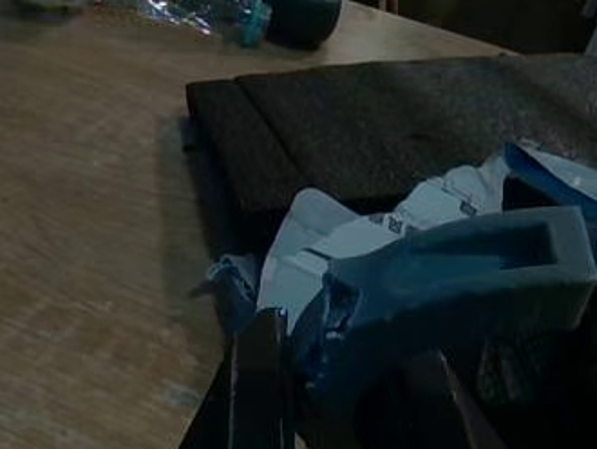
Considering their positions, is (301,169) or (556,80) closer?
(301,169)

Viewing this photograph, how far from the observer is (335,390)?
88 mm

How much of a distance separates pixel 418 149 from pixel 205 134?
87 mm

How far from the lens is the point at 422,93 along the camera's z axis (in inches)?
13.24

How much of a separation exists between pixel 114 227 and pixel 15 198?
0.039 metres

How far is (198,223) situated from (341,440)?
19.2cm

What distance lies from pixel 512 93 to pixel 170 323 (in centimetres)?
20.3

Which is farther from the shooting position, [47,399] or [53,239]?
[53,239]

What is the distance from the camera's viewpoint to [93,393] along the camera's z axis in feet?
0.653

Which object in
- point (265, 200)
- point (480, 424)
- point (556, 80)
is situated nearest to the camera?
point (480, 424)

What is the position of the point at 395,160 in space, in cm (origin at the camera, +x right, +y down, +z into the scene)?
(3.5, -2.4, 27.4)

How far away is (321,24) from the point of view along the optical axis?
45.7 cm

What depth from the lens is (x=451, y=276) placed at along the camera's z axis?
82 millimetres

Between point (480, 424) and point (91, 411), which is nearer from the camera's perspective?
point (480, 424)

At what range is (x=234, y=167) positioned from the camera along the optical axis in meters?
0.265

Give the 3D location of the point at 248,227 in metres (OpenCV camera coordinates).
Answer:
(-0.016, 0.001, 0.241)

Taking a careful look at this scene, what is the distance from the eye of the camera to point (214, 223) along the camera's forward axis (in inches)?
11.08

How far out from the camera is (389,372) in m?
0.085

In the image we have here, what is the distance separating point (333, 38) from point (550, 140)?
8.70 inches

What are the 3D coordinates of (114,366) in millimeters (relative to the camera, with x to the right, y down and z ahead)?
(-52, 40, 209)

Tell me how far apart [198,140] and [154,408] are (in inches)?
6.28

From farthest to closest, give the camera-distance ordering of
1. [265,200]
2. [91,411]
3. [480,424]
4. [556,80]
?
[556,80] → [265,200] → [91,411] → [480,424]

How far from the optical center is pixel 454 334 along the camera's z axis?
0.267ft
